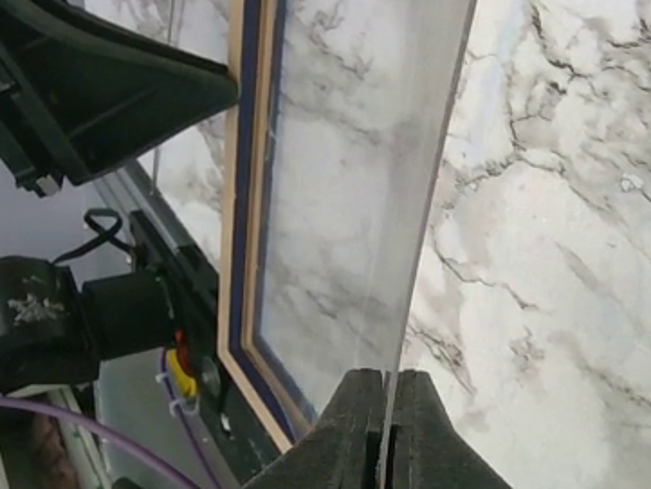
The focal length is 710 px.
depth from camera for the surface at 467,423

Somewhere near 27.2 cm.

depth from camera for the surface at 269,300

Somewhere near 42.7 cm.

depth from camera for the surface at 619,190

Somewhere near 19.2 cm.

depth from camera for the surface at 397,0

Somewhere near 26.8 cm.

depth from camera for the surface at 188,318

Somewhere near 54.7 cm.

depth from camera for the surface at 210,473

Somewhere near 59.0 cm.

